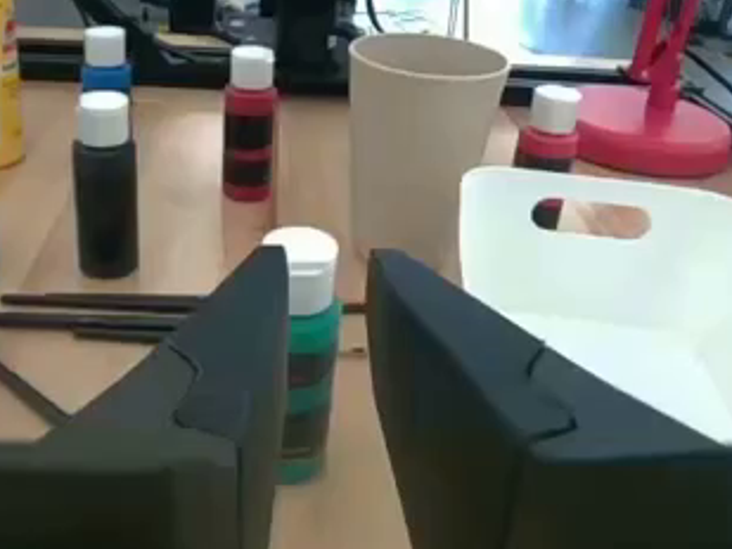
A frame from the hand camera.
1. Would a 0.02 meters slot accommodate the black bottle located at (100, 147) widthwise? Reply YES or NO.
NO
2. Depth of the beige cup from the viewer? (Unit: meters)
approximately 0.401 meters
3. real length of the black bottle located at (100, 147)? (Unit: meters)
approximately 0.102 meters
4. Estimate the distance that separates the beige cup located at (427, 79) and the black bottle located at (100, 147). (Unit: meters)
approximately 0.172 meters
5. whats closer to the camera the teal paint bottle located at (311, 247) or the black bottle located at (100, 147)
the teal paint bottle
